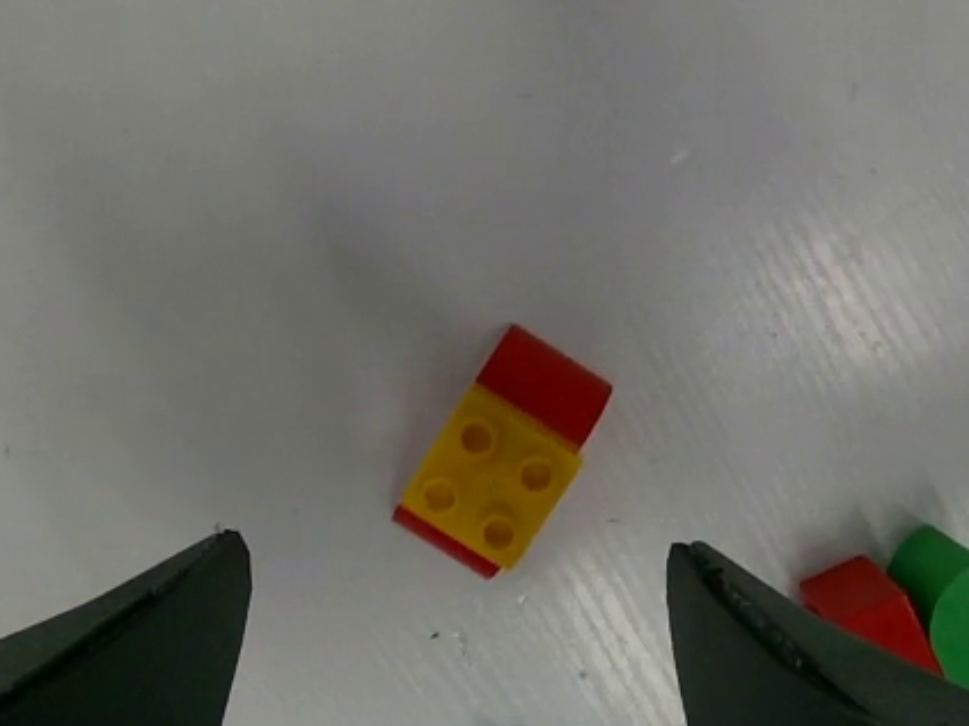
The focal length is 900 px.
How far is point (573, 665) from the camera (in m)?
0.252
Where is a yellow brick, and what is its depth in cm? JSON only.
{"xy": [498, 470], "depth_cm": 20.4}
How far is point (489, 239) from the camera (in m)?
0.231
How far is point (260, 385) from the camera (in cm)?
24.3
